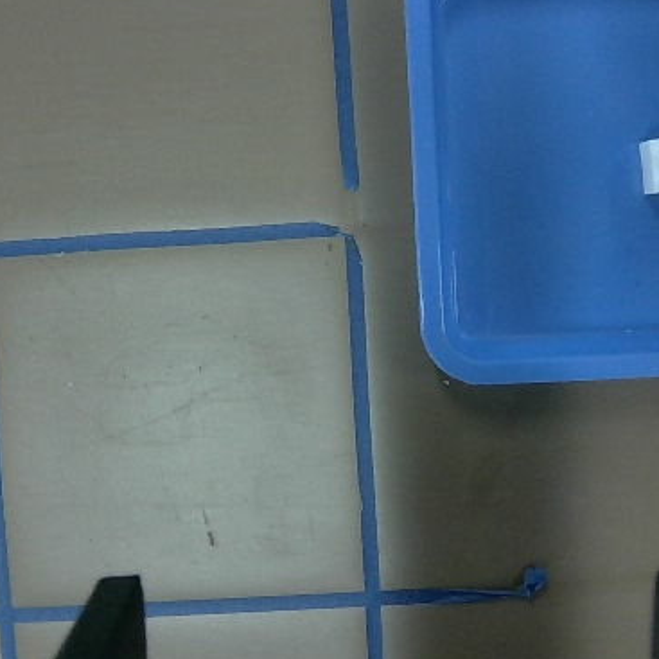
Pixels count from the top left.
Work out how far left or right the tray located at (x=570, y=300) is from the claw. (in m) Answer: 0.130 m to the right
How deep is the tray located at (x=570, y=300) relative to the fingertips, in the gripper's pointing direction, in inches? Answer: ~14.4 in
